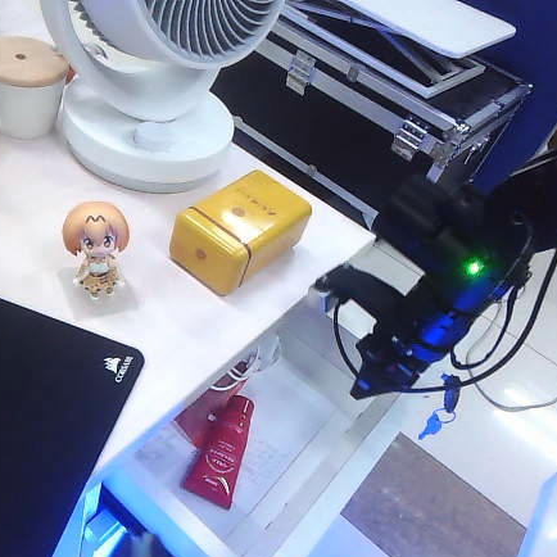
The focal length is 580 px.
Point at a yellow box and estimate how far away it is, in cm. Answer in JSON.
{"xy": [239, 230], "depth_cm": 56.3}
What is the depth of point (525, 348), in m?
1.745
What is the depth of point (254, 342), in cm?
56.1
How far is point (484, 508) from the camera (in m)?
1.346
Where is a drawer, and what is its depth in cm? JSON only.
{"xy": [318, 439], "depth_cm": 69.6}
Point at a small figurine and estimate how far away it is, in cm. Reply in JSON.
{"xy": [96, 230], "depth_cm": 47.8}
